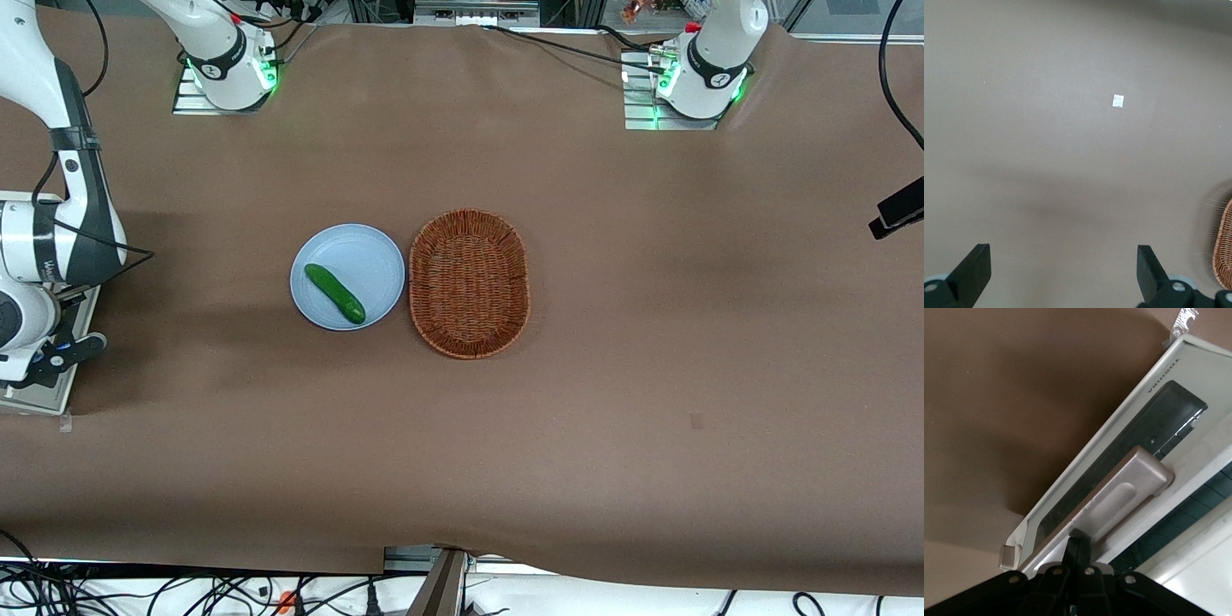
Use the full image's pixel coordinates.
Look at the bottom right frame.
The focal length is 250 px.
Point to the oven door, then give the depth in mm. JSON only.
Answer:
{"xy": [1148, 437], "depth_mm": 208}

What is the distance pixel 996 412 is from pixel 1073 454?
0.11 meters

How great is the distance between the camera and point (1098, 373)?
0.28 metres

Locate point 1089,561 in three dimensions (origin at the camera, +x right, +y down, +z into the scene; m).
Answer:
(0.006, 0.049, 0.121)

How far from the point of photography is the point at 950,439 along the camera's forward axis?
29.5 centimetres

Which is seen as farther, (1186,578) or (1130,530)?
(1186,578)

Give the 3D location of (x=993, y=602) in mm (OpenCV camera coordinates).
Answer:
(-31, 52, 94)

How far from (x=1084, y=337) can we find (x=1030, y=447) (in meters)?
0.14

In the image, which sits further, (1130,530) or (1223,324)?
(1223,324)

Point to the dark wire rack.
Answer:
(1211, 493)

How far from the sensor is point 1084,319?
0.24 m

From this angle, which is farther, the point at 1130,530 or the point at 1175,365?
the point at 1175,365

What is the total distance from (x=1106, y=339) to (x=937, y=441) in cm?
21.9

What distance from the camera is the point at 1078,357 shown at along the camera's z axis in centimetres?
26.1

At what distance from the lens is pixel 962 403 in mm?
271

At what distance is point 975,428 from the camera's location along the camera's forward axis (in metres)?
0.29

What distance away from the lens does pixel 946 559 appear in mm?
432

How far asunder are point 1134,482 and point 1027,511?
0.936ft

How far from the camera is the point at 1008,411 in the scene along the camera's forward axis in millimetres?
285
